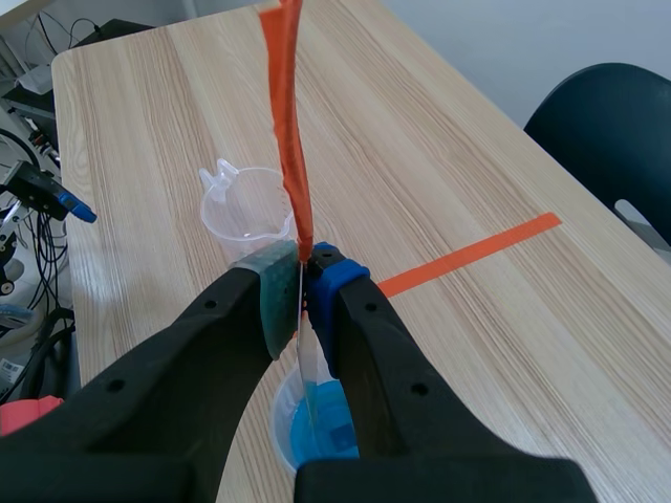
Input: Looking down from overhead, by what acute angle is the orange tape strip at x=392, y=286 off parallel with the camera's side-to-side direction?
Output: 23 degrees
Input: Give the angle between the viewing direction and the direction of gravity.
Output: 33 degrees
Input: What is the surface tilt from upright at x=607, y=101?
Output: 33 degrees
